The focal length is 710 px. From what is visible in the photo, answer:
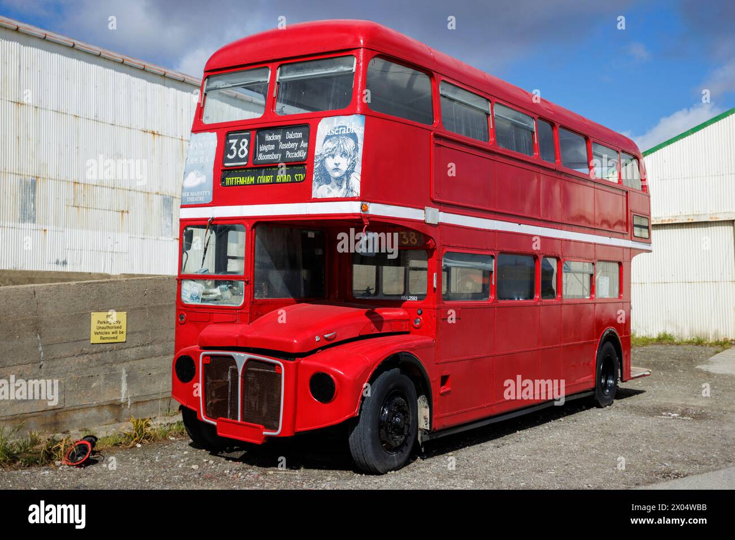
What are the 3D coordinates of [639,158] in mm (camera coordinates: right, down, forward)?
(4921, -2018, 12844)

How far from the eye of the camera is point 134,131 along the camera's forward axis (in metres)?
16.0

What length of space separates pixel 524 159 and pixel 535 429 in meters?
3.60

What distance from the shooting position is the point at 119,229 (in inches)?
618

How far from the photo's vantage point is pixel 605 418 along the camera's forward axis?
34.2ft

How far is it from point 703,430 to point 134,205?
12312 mm

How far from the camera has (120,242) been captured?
51.6ft

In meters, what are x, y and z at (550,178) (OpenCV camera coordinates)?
(2.50, -1.25, 9.72)

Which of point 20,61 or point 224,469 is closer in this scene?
point 224,469

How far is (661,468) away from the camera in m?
7.26

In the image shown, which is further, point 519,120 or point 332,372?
point 519,120

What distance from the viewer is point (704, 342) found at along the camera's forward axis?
2045cm

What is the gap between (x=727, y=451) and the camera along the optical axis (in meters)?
8.05

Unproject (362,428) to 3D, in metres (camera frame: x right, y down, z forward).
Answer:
(-0.04, 1.46, 6.53)

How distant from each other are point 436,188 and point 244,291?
2271 millimetres

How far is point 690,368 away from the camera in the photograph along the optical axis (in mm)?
16062

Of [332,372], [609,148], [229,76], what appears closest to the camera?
[332,372]

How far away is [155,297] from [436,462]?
411 cm

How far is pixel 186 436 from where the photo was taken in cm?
843

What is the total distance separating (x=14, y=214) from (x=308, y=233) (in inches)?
342

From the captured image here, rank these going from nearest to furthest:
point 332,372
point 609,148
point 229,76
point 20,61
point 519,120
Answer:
point 332,372 → point 229,76 → point 519,120 → point 609,148 → point 20,61

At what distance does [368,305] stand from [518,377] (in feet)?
8.06
